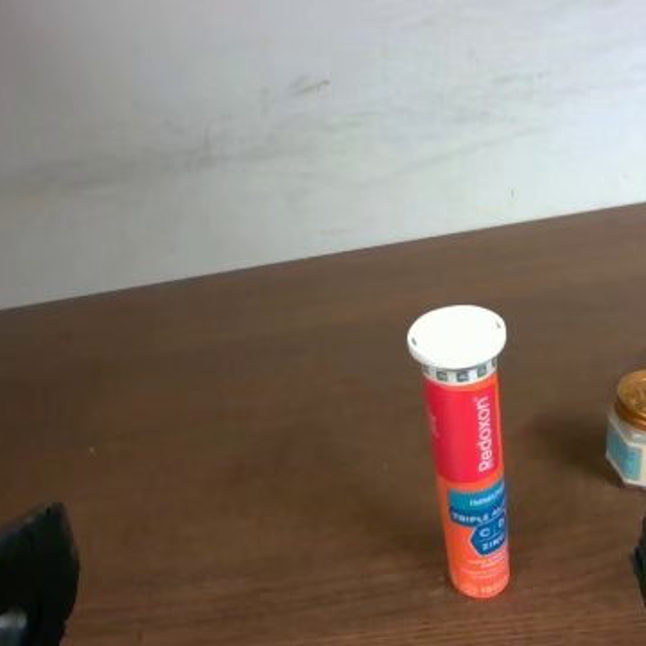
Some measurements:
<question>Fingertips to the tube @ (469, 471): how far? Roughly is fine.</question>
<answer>~0.13 meters</answer>
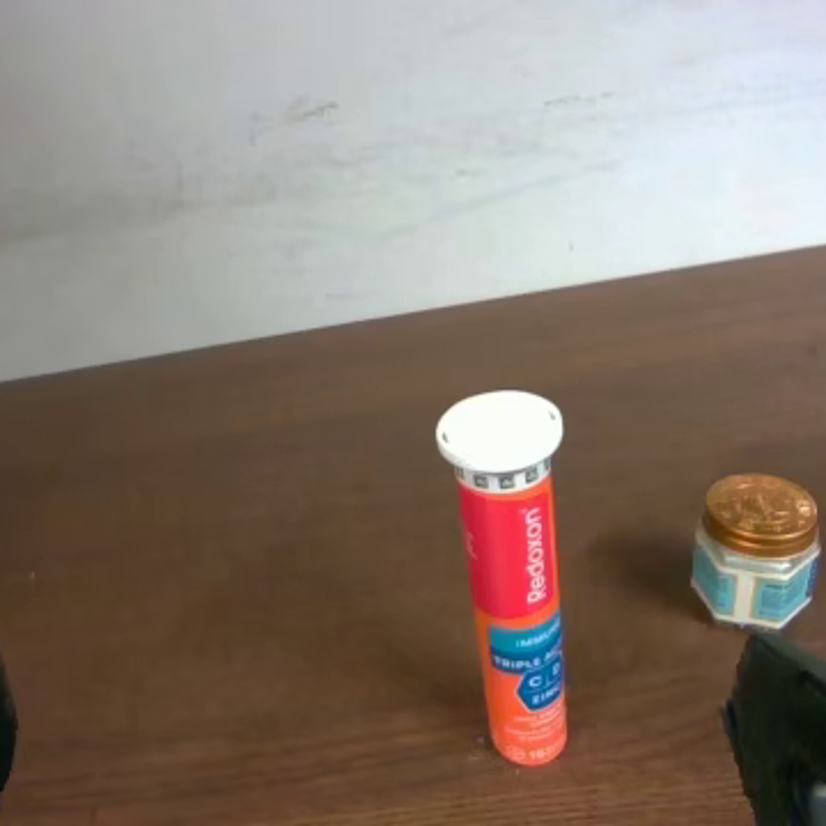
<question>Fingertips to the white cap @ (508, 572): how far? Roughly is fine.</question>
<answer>~0.12 meters</answer>
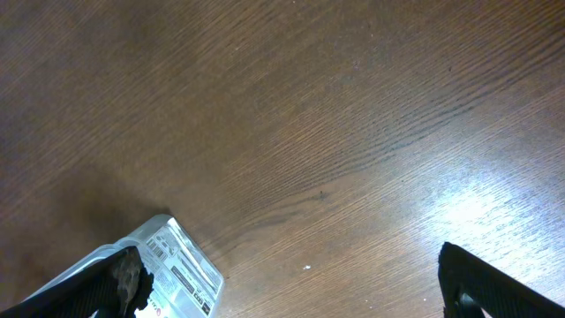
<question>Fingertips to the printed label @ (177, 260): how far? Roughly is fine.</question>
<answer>~0.21 meters</answer>
